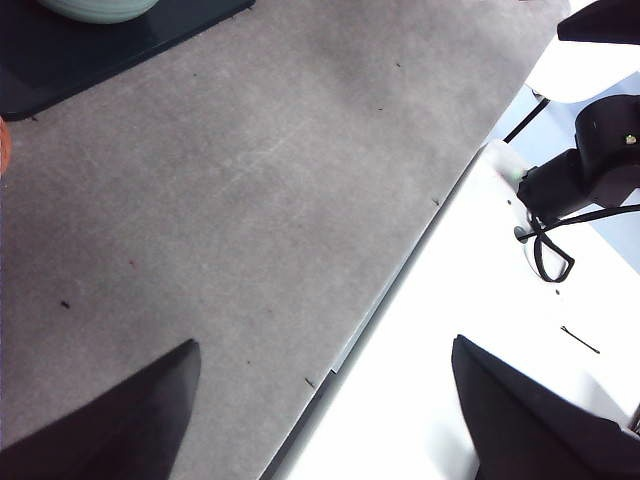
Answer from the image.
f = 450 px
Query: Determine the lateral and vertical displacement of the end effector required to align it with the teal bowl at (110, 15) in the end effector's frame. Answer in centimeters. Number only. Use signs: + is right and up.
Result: [-14.6, 10.5]
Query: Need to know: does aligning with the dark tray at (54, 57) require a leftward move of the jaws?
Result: Yes
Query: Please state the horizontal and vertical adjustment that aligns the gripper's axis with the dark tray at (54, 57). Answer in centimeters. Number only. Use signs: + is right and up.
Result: [-18.3, 7.9]
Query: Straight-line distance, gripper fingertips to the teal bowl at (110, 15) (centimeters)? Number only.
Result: 29.3
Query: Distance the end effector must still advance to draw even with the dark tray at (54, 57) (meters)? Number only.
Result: 0.221
